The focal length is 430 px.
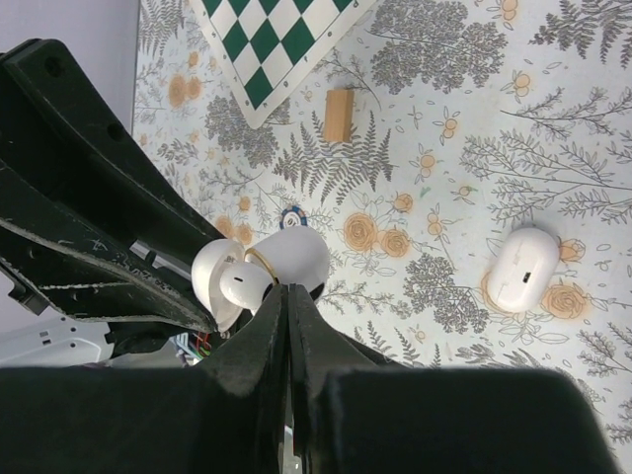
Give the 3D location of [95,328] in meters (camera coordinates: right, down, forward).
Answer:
(-0.261, 0.108, 0.486)

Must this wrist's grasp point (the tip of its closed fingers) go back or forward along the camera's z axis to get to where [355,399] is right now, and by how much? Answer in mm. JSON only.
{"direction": "back", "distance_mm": 116}

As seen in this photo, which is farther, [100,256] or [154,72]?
[154,72]

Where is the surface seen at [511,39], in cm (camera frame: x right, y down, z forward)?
(15.0, -15.3, 33.9)

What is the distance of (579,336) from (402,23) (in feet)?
0.98

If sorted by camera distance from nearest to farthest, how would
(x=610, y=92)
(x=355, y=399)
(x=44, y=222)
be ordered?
(x=355, y=399)
(x=44, y=222)
(x=610, y=92)

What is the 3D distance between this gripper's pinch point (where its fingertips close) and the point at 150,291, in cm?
5.6

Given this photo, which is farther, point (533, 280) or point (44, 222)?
point (533, 280)

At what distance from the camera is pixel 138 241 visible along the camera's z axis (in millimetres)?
216

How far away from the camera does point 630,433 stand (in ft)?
1.03

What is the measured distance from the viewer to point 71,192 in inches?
7.20

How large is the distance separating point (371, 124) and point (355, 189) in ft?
0.21

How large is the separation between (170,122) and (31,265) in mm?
504

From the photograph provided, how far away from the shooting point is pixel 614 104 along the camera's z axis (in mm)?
303

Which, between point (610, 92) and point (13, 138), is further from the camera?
point (610, 92)

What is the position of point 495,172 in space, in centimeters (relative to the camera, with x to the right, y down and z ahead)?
(14.5, -5.2, 35.5)

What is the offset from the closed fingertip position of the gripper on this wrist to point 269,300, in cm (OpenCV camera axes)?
(-0.4, -0.1, -2.5)

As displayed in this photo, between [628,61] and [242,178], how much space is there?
393 mm

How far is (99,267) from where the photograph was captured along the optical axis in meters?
0.17

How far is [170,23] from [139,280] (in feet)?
1.88

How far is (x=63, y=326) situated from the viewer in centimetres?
47.0

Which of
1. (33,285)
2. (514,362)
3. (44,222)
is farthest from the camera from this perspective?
(514,362)

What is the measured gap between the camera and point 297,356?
85 mm

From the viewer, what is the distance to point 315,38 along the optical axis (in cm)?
45.0

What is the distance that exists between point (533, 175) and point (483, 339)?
14.2cm

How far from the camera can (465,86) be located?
36.3cm

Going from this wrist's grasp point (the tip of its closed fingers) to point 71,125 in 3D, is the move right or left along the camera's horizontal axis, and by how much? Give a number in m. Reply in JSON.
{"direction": "left", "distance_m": 0.087}
